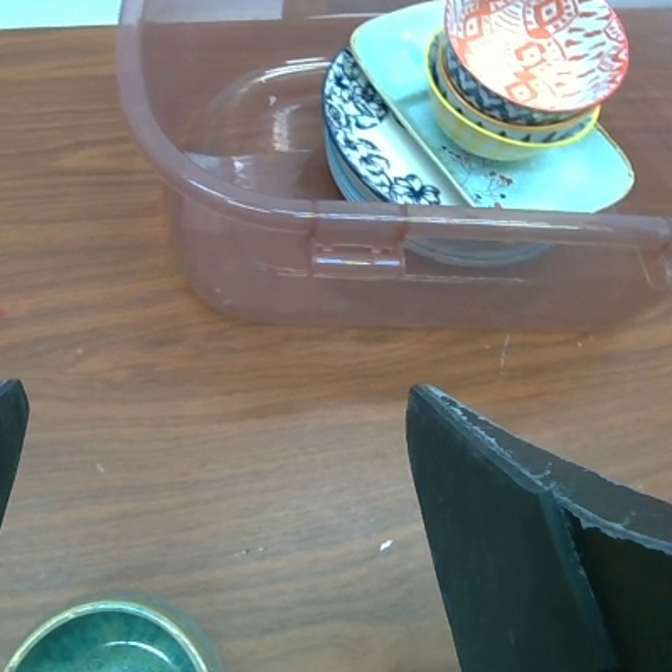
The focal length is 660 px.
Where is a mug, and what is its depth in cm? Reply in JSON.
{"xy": [105, 662], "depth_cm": 32.7}
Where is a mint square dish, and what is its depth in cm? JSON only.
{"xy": [576, 169], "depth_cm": 46.4}
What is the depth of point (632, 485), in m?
0.415
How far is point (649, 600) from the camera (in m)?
0.061
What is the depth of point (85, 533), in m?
0.371
